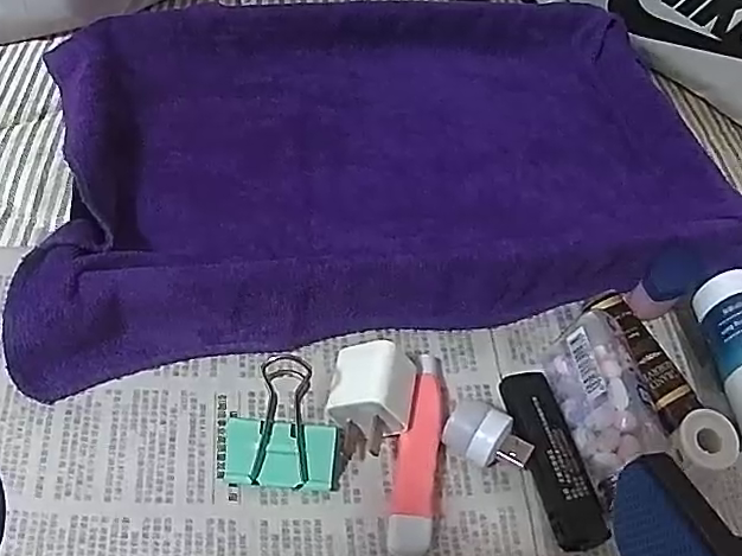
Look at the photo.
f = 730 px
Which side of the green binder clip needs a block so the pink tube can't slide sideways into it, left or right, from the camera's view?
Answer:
right
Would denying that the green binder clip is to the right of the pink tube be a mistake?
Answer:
no
